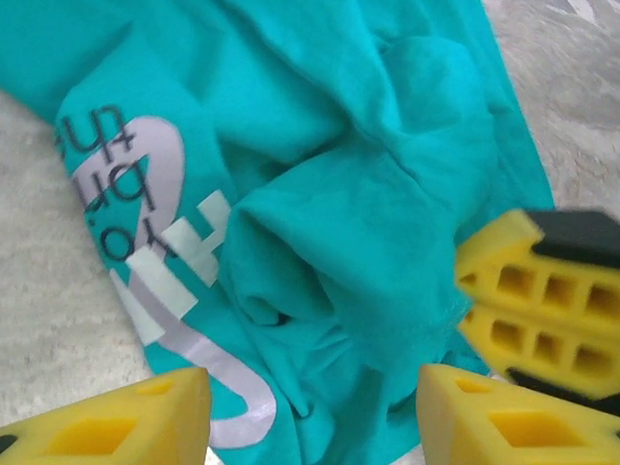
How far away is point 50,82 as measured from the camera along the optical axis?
0.556 feet

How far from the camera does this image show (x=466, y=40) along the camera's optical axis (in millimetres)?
264

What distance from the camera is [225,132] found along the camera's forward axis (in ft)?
0.569

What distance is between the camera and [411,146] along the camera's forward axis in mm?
169

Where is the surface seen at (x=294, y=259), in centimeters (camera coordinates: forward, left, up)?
(15.3, 0.5, -0.9)

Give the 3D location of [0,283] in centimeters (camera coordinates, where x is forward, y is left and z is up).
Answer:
(16.4, 11.6, -1.9)

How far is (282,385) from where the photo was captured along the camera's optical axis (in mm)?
185

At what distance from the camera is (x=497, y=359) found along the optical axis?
0.146 metres

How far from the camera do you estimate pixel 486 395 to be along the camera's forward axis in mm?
75

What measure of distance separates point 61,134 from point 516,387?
15.6 centimetres

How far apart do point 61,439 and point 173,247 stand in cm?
10.5

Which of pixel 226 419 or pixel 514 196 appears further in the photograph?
pixel 514 196

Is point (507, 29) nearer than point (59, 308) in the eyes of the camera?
No

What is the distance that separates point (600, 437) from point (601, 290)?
82 millimetres

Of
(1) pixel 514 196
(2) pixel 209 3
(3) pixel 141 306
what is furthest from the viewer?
(1) pixel 514 196

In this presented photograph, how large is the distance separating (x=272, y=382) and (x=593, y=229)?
0.426 feet

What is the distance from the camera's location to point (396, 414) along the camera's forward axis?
22.5 cm

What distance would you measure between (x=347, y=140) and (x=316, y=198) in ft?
0.151

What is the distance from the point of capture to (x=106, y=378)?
0.176m

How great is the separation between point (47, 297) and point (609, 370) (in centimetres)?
19.3

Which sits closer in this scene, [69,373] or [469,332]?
[469,332]

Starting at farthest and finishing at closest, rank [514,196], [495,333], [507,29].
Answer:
[507,29], [514,196], [495,333]

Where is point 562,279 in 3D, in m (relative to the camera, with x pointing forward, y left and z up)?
(0.133, -0.076, -0.014)
